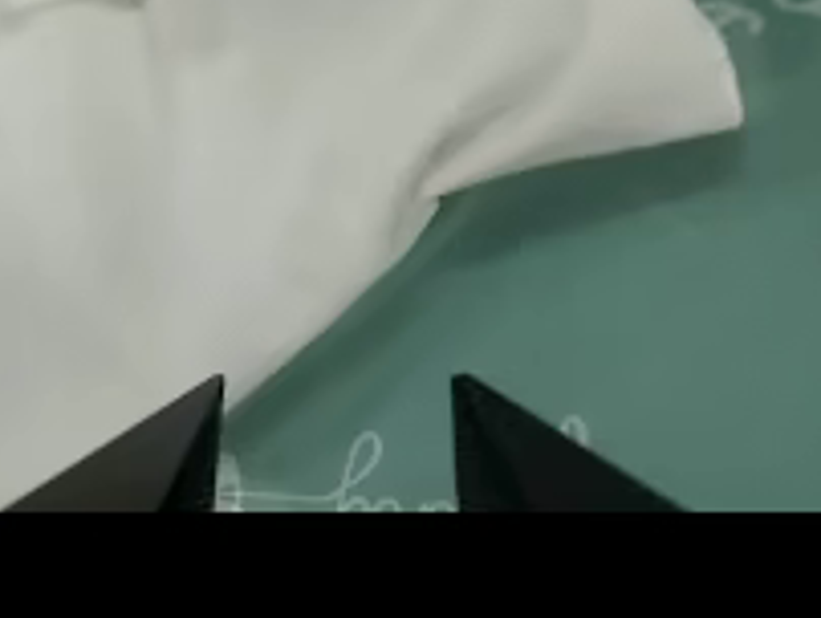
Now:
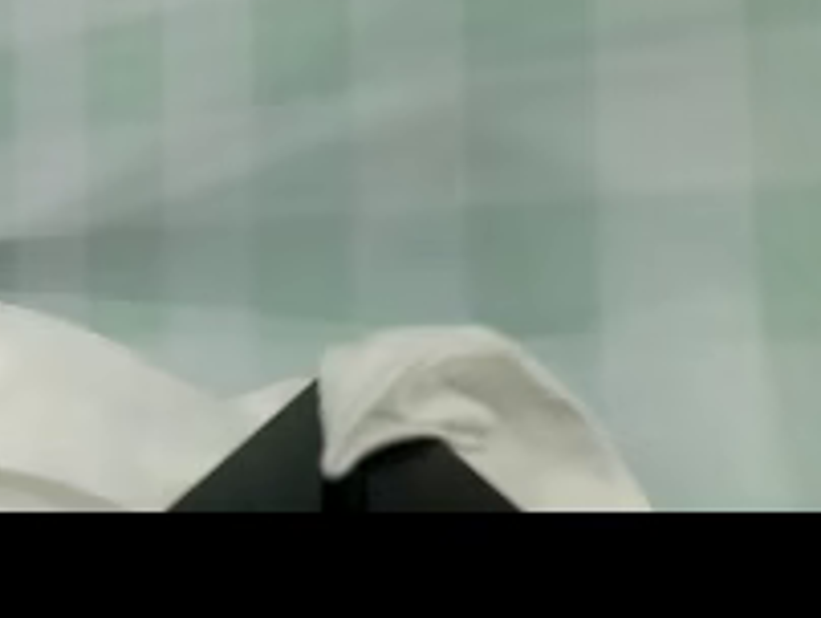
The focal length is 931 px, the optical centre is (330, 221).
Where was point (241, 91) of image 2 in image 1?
out of view
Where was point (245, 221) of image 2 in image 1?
out of view
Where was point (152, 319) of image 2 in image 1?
out of view
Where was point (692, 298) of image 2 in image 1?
out of view
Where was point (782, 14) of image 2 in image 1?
out of view
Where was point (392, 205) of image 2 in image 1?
out of view
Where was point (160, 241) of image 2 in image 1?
out of view
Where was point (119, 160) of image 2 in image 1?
out of view
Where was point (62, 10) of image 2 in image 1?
out of view
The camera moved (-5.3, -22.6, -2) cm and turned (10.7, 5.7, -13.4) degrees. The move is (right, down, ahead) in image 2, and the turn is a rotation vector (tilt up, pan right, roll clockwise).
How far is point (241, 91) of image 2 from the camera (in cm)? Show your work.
In image 1: out of view, so can't triangulate
Depth by eye ≈ 32.9 cm
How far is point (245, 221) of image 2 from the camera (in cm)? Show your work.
In image 1: out of view, so can't triangulate
Depth by eye ≈ 32.6 cm
